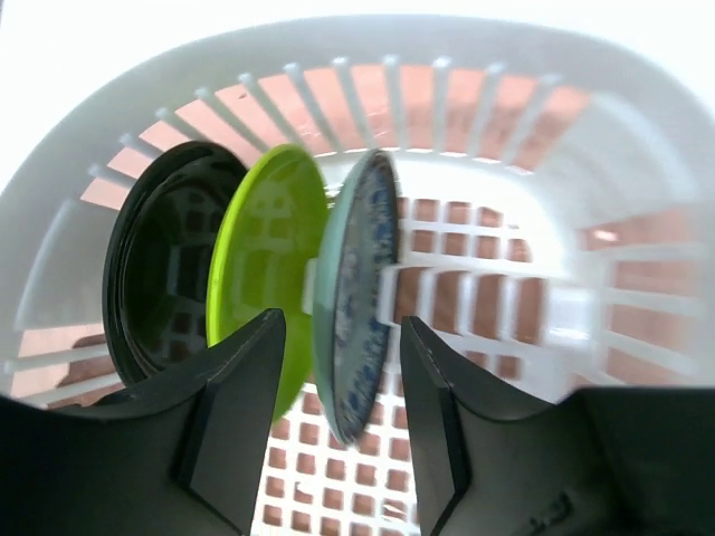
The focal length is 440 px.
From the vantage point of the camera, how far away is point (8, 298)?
0.207 m

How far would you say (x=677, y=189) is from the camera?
0.167 meters

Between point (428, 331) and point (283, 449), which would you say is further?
point (283, 449)

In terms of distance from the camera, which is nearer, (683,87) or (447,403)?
(447,403)

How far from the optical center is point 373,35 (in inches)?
6.76

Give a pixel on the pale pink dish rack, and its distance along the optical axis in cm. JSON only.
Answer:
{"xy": [469, 101], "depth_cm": 20.8}

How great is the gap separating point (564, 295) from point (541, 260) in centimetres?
4.8

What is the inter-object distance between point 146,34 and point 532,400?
0.630ft

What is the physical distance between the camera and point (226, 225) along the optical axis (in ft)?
0.567

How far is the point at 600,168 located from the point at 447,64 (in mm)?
89

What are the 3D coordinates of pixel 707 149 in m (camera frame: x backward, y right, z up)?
(-0.148, 0.119, 0.042)

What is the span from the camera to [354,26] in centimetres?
16.8

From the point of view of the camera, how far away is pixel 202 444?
0.254 ft

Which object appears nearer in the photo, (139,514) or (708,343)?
(139,514)

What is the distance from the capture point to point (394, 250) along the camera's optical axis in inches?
11.27

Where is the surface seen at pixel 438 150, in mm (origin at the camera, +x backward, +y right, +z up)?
(-277, 51, 77)

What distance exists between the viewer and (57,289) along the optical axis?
0.746ft

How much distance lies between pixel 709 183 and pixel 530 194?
0.132 metres
